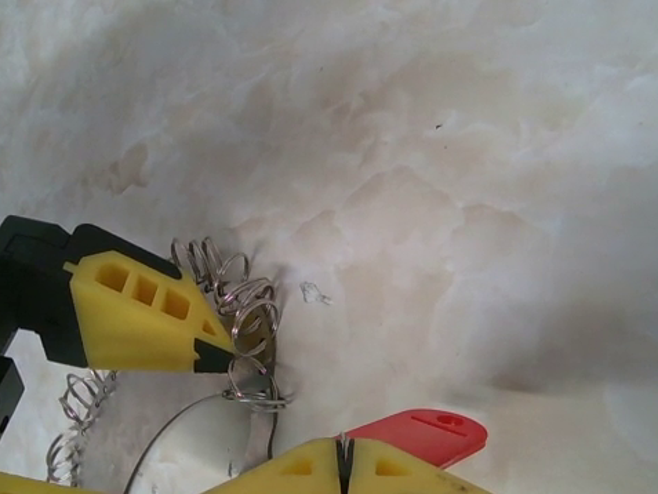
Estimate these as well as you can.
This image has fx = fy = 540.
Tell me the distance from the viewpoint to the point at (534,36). The camera is separated from the point at (534,36) by 0.157 m.
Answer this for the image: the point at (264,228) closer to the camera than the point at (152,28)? Yes.
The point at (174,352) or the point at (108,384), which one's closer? Out of the point at (108,384) and the point at (174,352), closest to the camera is the point at (174,352).
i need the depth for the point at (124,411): The camera depth at the point at (124,411) is 0.268 m.
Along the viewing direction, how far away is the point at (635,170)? The distance from the camera to the point at (635,170) is 0.133 m.
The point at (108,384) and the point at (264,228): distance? Straight-line distance, the point at (108,384) to the point at (264,228): 0.133 m.
